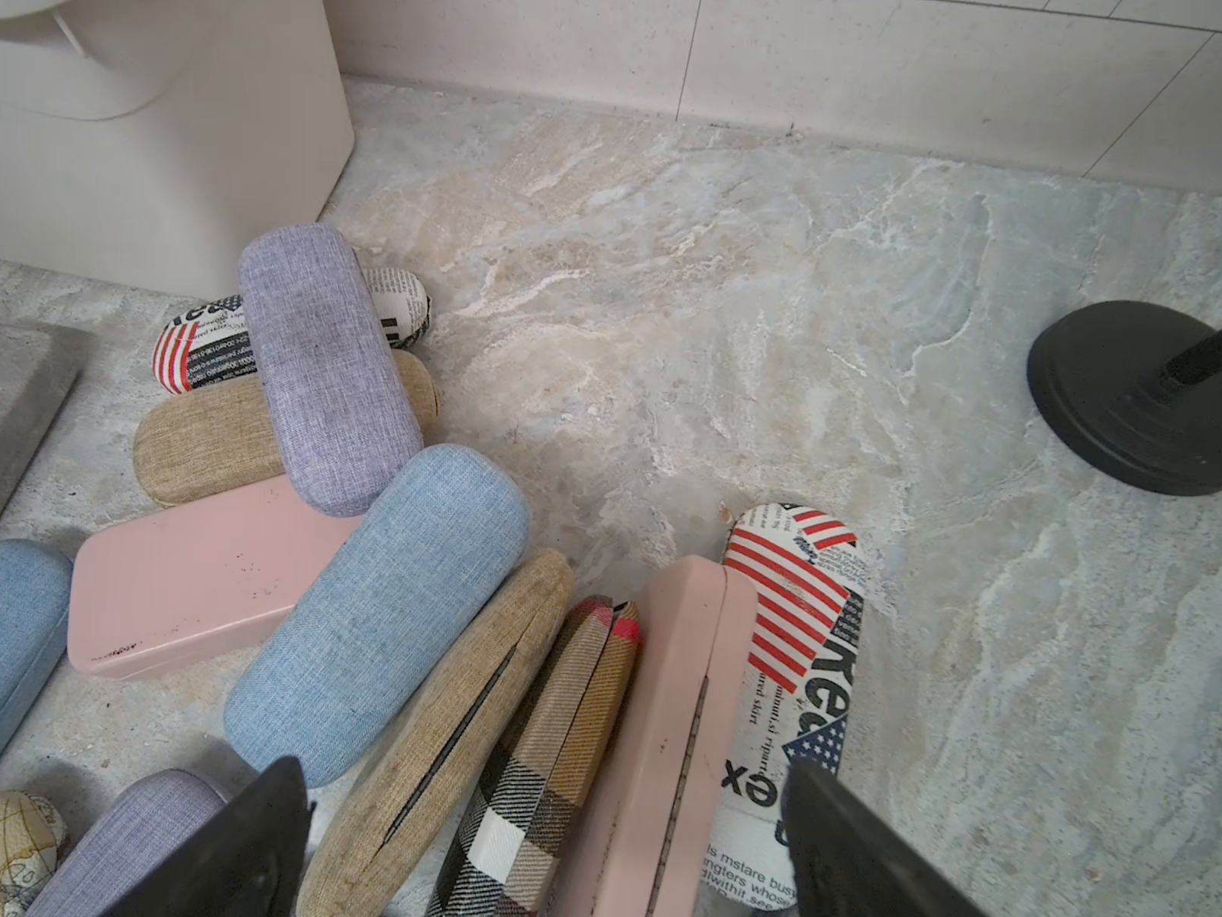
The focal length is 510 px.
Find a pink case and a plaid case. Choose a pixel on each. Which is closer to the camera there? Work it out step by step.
Pink case: at (190, 581), depth ~ 24.8 cm
Plaid case: at (541, 766), depth ~ 18.4 cm
Depths: 18.4 < 24.8
Answer: plaid case
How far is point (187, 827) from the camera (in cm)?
21.2
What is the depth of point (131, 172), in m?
0.247
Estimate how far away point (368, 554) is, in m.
0.208
